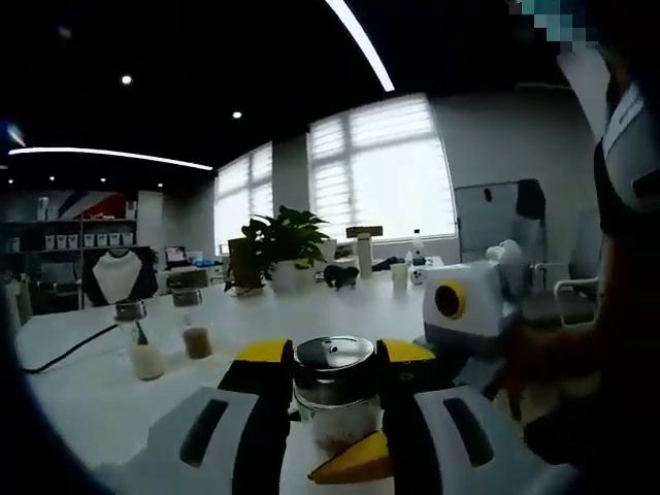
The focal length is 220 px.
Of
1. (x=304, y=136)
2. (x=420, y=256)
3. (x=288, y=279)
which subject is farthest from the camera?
(x=304, y=136)

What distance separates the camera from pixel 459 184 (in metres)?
1.921

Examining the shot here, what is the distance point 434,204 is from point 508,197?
2.704ft

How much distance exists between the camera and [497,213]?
153.7 cm

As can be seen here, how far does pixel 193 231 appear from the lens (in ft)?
13.893

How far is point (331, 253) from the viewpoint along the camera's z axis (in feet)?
4.838

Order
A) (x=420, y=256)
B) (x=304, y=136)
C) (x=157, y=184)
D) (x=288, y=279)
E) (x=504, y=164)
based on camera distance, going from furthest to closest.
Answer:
(x=157, y=184) > (x=304, y=136) > (x=504, y=164) > (x=420, y=256) > (x=288, y=279)

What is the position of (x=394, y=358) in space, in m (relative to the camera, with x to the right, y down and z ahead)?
(0.025, 0.049, 0.082)

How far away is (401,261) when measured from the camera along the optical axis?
1.267m

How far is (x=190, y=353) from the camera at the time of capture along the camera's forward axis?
28.1 centimetres

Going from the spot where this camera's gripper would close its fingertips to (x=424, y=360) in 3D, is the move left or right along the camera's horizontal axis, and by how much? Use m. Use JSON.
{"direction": "right", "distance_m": 0.039}

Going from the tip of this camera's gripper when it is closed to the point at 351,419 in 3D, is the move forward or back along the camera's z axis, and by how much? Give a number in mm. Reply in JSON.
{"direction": "back", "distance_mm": 40}

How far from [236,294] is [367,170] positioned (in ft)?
6.856

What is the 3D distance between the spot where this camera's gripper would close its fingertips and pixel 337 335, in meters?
0.307

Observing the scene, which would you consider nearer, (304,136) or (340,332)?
(340,332)

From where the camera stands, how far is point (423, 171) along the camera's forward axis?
2.143m

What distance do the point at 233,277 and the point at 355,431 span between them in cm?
107.3

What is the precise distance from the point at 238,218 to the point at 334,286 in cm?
315.5

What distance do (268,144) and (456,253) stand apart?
3.108 m

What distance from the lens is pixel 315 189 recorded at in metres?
2.765

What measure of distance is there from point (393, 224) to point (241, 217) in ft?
8.277

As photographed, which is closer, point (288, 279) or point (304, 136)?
point (288, 279)

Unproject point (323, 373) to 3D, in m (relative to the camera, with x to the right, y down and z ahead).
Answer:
(-0.006, 0.058, 0.086)

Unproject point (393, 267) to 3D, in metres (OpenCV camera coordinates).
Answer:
(0.209, 0.082, 0.787)

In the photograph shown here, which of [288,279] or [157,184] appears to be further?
[157,184]

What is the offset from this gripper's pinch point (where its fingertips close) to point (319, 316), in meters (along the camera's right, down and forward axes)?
(-0.044, 0.131, 0.412)

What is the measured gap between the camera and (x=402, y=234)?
229.8 centimetres
